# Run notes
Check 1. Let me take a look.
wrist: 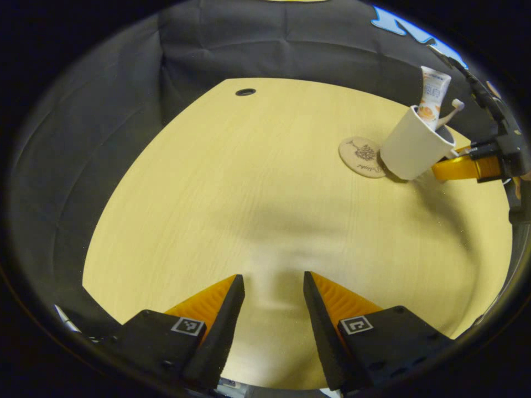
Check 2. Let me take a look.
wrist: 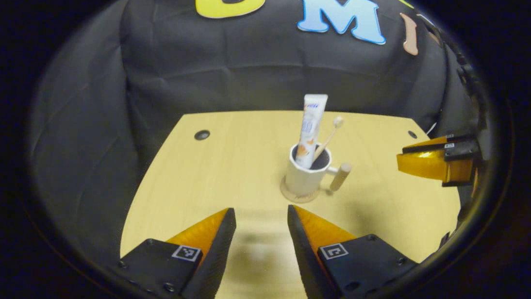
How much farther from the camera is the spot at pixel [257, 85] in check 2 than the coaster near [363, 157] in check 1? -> 27.9 cm
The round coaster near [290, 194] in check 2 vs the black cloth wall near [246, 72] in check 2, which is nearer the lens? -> The round coaster
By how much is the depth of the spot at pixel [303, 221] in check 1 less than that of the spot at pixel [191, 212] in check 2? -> 7.1 cm
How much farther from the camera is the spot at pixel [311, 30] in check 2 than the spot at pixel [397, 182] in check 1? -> 13.3 cm
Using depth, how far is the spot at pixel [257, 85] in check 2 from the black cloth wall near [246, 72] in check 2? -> 6.9 cm
